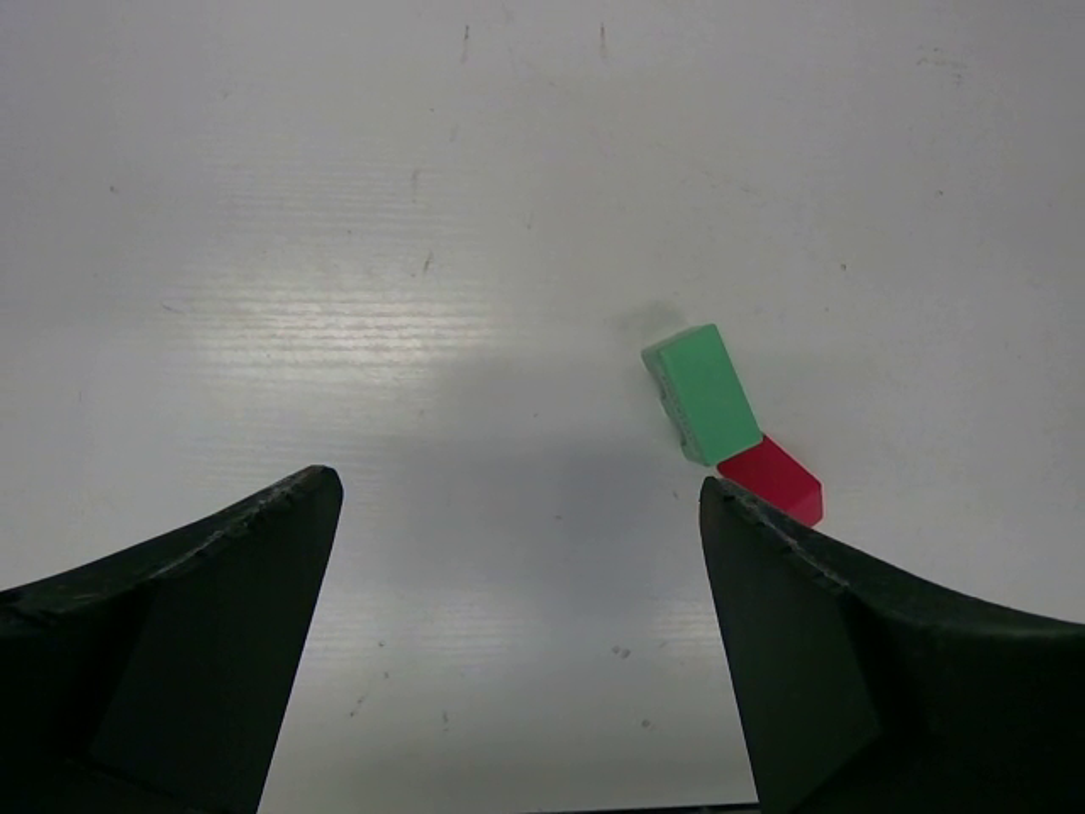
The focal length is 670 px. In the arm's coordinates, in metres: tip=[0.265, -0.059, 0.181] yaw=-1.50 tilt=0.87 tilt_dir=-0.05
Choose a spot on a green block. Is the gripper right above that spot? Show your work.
Green block: pixel (690, 368)
Spot straight below the gripper: (484, 441)
Gap right in the image ≈ 0.091 m
Gap up in the image ≈ 0.035 m
Image right, in the arm's axes = (cos(yaw), sin(yaw)) = (cos(-1.50), sin(-1.50)) = (0.071, -0.997)
Image up, in the arm's axes = (-sin(yaw), cos(yaw)) = (0.997, 0.071)
Move = gap right × image right + gap up × image up = 0.091 × (0.071, -0.997) + 0.035 × (0.997, 0.071) = (0.041, -0.088) m
New position = tip + move = (0.265, -0.059) + (0.041, -0.088) = (0.306, -0.147) m
Length of the move = √(0.041² + (-0.088)²) = 0.097 m
Lined up (within 0.02 m)? 0.097 ≥ 0.02, so no
